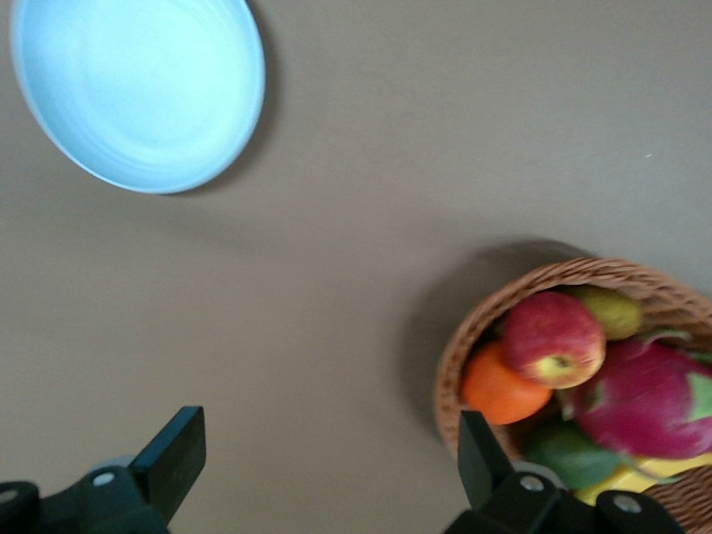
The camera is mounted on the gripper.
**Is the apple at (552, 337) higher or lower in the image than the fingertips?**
Higher.

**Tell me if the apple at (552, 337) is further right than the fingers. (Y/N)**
Y.

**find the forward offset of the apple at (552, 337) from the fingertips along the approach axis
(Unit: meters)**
0.148 m.

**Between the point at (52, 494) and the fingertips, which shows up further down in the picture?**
The point at (52, 494).

